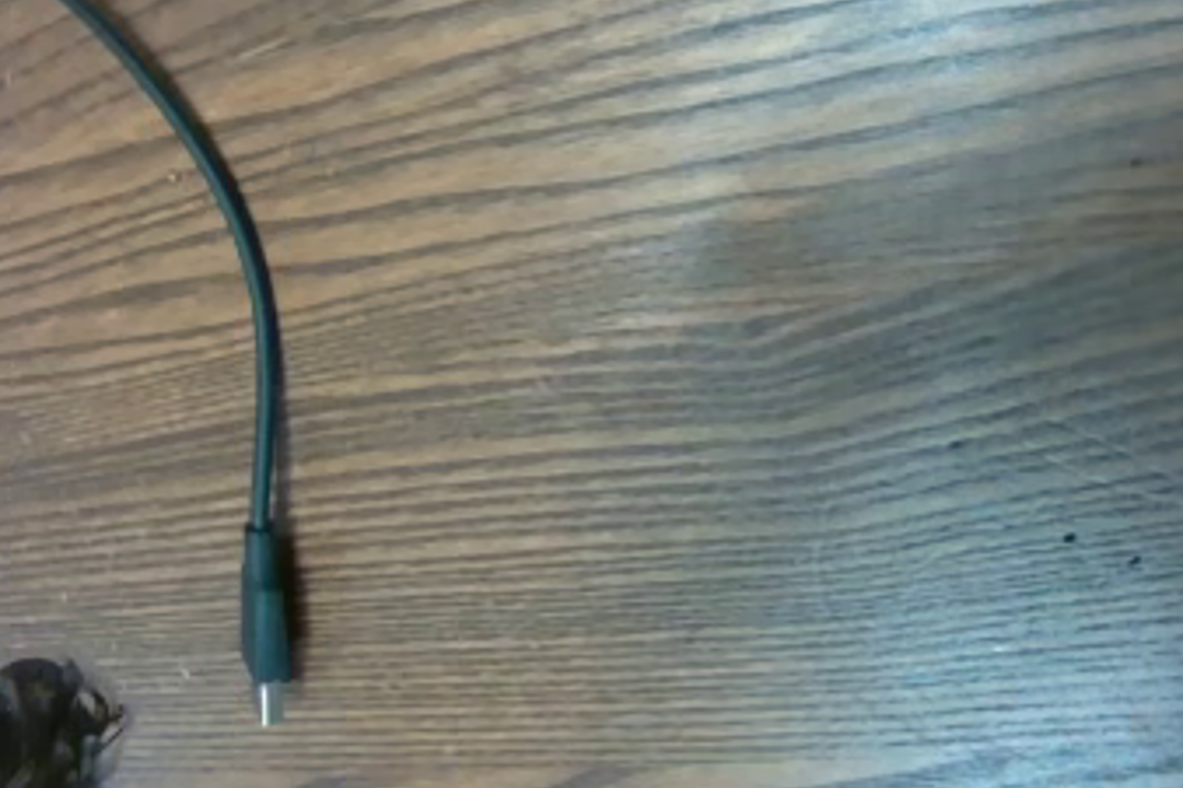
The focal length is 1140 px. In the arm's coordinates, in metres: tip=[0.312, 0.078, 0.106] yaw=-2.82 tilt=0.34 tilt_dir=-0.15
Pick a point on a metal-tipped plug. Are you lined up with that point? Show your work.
Metal-tipped plug: at (267, 653)
Going straight down, the gripper lands at: (874, 342)
Error right in the picture: about -0.134 m
Error up in the picture: about -0.086 m
Picture right, in the arm's axes = (cos(yaw), sin(yaw)) = (cos(-2.82), sin(-2.82)) = (-0.949, -0.316)
Picture up, in the arm's axes = (-sin(yaw), cos(yaw)) = (0.316, -0.949)
Move = error right * picture right + error up * picture up = -0.134 * (-0.949, -0.316) + (-0.086) * (0.316, -0.949) = (0.100, 0.124) m
New position = tip + move = (0.312, 0.078) + (0.100, 0.124) = (0.412, 0.202) m
Distance to move = sqrt(0.100^2 + 0.124^2) = 0.159 m
Lined up (within 0.02 m)? 0.159 >= 0.02, so no
